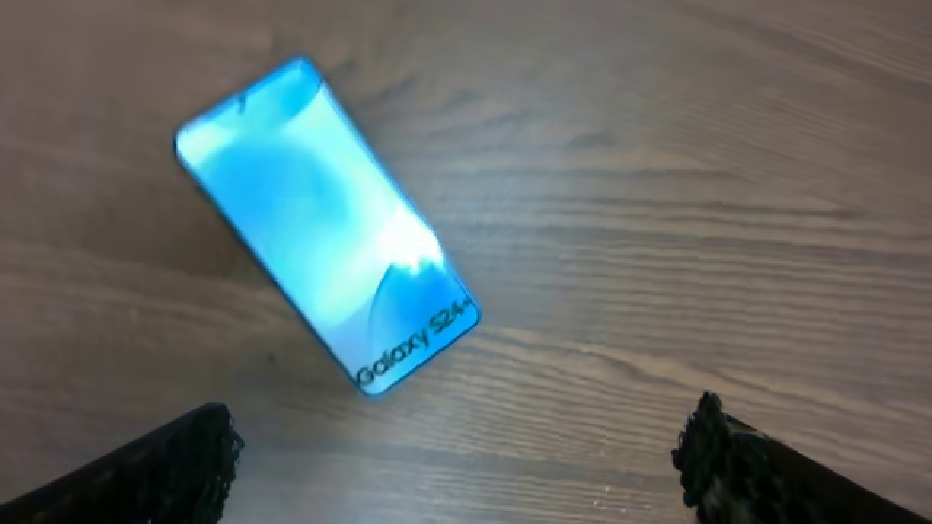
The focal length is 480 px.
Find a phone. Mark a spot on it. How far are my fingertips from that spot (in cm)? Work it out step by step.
Where the fingertips would meet: at (463, 430), depth ≈ 9.5 cm
Phone: at (277, 155), depth ≈ 22.0 cm
Forward = object depth - fingertip depth = 22.0 - 9.5 = 12.5 cm
Right of the fingertips ≈ -8.8 cm
Down from the fingertips ≈ -8.4 cm
Distance = √(forward² + right² + down²) = √(12.5² + (-8.8)² + (-8.4)²) = 17.4 cm
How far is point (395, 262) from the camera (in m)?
0.237
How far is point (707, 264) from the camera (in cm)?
28.6
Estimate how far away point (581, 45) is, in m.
0.257
